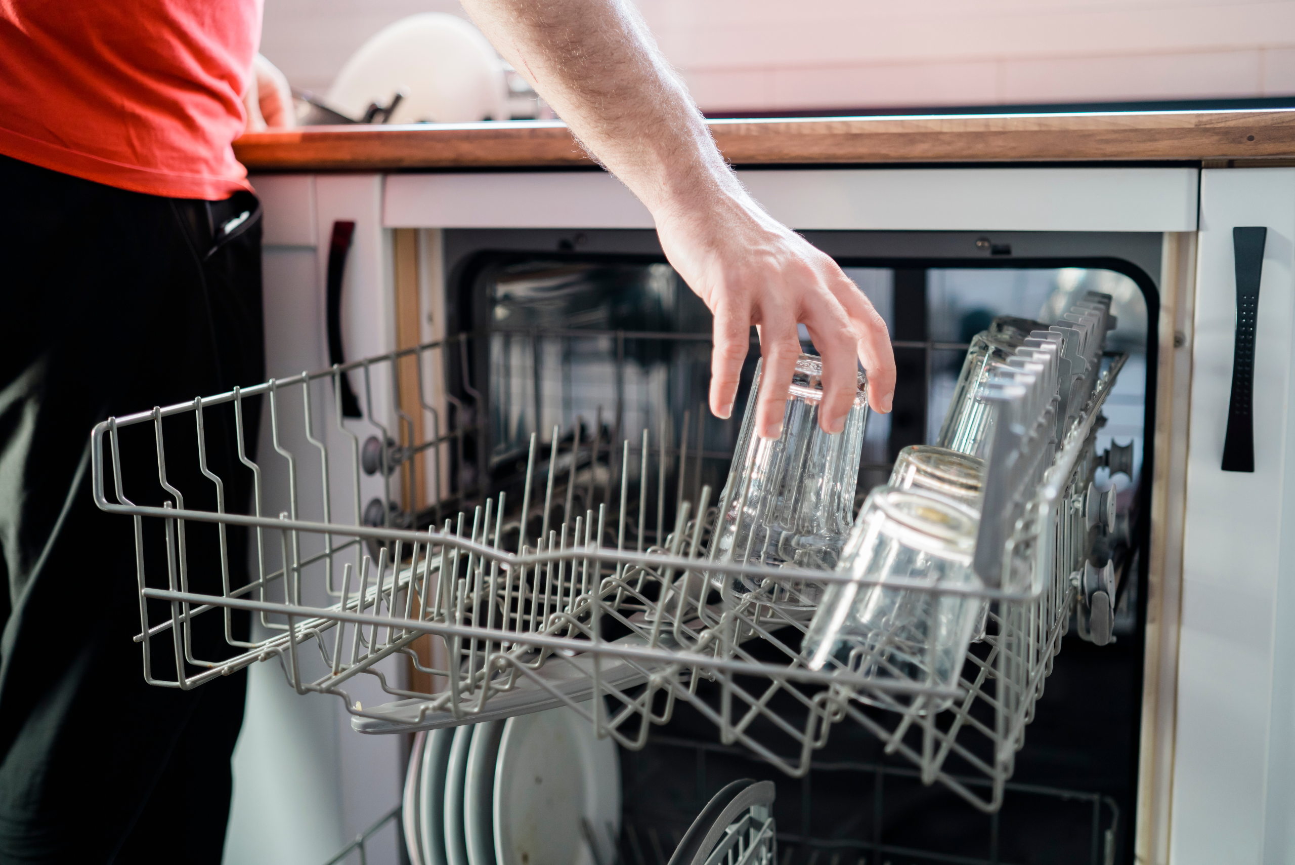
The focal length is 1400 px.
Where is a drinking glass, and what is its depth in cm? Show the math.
Pixel: (791, 490)
Edge pixels: (763, 601), (820, 360)
Span in the image = √((820 - 763)² + (601 - 360)²) = 248 px
True span ≈ 13.1 cm
Depth = focal length · true span / span in the image = 1400 · 13.1 / 248 = 74.0 cm
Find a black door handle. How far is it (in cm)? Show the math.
Pixel: (1243, 351)
Edge pixels: (1238, 470), (1251, 227)
Span in the image = √((1251 - 1238)² + (470 - 227)²) = 243 px
True span ≈ 13.5 cm
Depth = focal length · true span / span in the image = 1400 · 13.5 / 243 = 77.8 cm
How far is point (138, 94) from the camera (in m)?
0.822
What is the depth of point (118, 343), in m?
0.829
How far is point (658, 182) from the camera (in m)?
0.723
